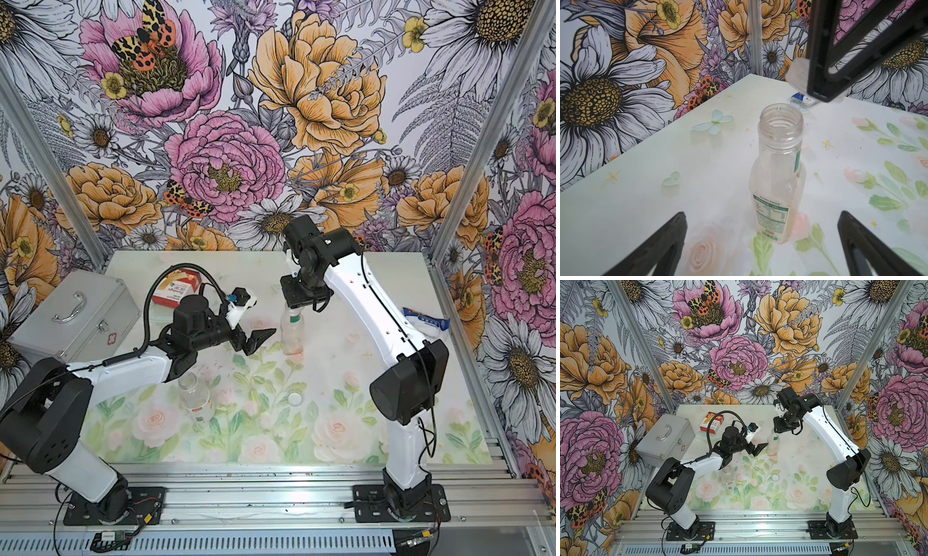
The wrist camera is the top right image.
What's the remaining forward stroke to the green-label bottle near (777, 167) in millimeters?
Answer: 52
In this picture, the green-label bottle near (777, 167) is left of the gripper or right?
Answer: right
